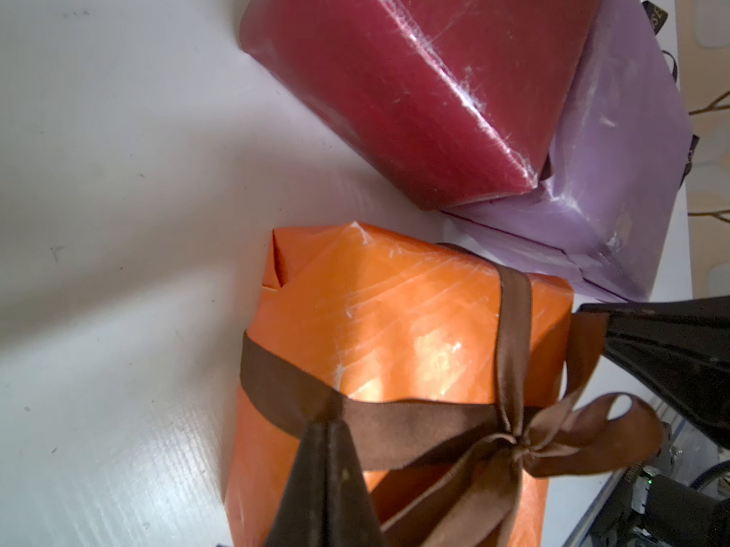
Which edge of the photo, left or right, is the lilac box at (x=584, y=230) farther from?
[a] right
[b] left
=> b
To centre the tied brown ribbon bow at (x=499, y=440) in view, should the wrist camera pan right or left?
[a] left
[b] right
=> b
